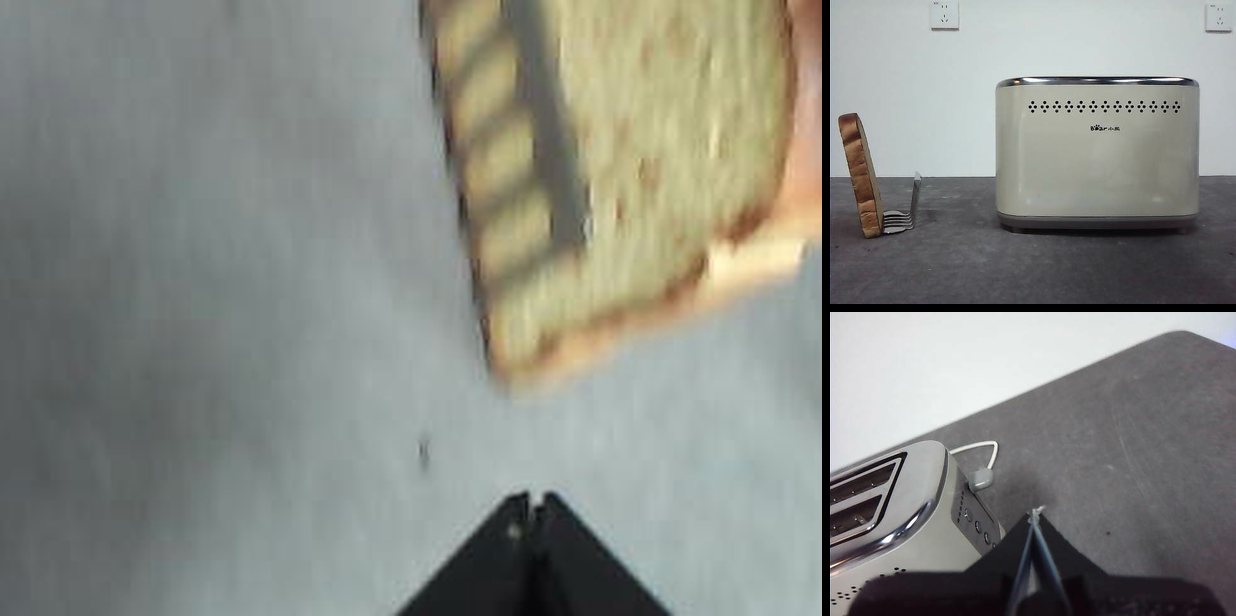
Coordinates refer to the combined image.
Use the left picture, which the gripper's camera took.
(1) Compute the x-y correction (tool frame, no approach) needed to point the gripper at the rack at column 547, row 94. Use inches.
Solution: 0.1 in to the right; 1.0 in up
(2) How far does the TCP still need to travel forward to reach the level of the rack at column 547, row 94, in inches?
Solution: roughly 5.9 in
